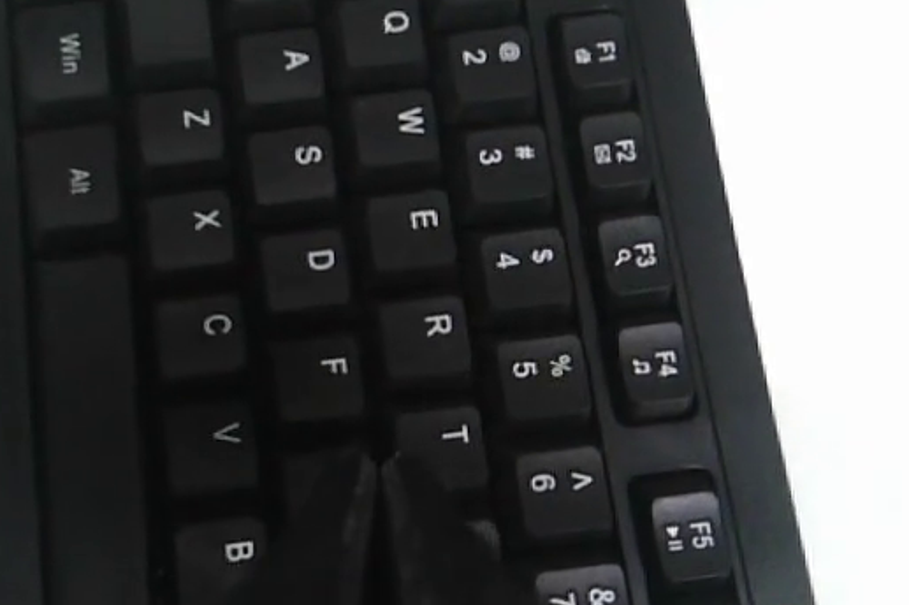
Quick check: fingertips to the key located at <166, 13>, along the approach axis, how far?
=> Approximately 6.4 cm
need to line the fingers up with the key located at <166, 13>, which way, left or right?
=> Left
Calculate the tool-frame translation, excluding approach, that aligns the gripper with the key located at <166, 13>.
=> Left 3.7 cm, then up 7.1 cm
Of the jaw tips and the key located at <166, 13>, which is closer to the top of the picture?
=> The key located at <166, 13>
